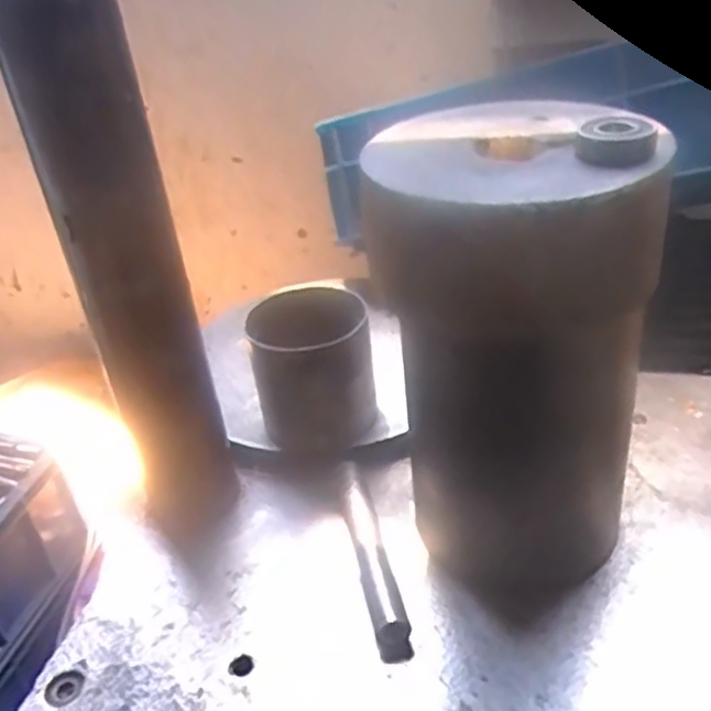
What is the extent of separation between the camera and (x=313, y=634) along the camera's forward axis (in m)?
0.438

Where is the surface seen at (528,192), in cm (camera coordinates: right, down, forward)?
(7.4, -6.9, 31.9)

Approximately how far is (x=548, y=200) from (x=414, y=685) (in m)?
0.267

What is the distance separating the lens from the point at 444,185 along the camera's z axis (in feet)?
1.092

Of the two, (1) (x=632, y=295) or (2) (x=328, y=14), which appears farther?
(2) (x=328, y=14)

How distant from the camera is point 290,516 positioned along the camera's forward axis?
527 millimetres

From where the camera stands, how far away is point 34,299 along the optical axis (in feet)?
4.056

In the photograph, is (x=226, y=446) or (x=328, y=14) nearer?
(x=226, y=446)

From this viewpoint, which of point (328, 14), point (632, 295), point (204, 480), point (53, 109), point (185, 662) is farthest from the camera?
point (328, 14)

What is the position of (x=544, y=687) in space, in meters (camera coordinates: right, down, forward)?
(0.099, 0.175, 0.395)

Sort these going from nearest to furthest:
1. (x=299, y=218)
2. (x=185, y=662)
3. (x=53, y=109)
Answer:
(x=53, y=109)
(x=185, y=662)
(x=299, y=218)

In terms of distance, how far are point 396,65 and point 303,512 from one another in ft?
2.061

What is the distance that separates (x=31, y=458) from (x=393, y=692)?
61.3cm

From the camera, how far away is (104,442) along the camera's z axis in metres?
1.373

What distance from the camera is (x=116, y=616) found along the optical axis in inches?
18.03

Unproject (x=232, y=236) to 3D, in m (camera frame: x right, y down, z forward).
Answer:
(-0.173, -0.169, 1.061)

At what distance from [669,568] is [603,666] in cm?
8.3

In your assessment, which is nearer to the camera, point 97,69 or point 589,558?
point 97,69

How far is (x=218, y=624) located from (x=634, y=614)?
0.242m

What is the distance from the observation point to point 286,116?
1.000 meters

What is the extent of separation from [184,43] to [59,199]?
2.262 ft

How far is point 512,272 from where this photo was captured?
0.329m

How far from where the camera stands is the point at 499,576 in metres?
0.438
